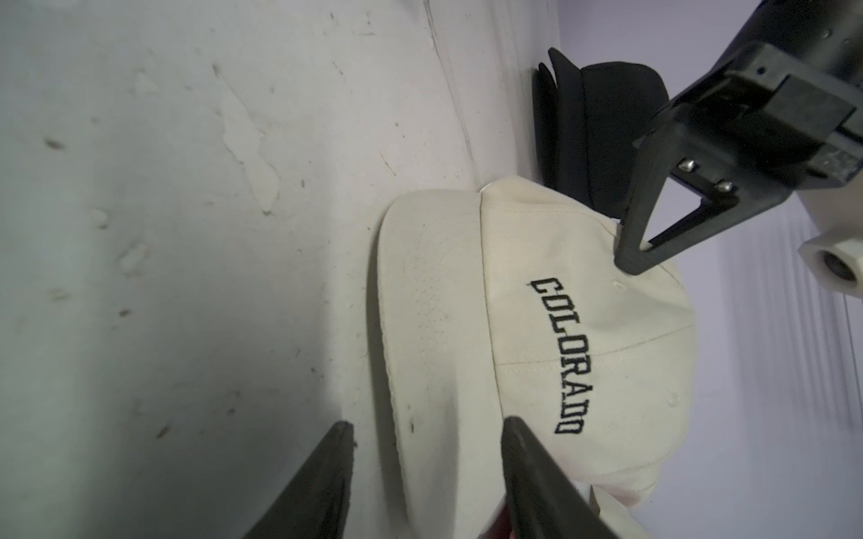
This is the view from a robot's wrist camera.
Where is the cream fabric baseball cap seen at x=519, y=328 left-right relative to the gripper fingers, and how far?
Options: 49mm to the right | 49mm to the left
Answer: 49mm to the right
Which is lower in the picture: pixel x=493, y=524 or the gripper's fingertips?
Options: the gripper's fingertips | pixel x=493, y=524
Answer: pixel x=493, y=524
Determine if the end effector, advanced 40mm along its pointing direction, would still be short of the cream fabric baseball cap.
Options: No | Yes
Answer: Yes
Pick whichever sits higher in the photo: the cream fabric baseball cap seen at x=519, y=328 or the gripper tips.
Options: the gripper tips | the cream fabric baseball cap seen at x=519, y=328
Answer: the cream fabric baseball cap seen at x=519, y=328
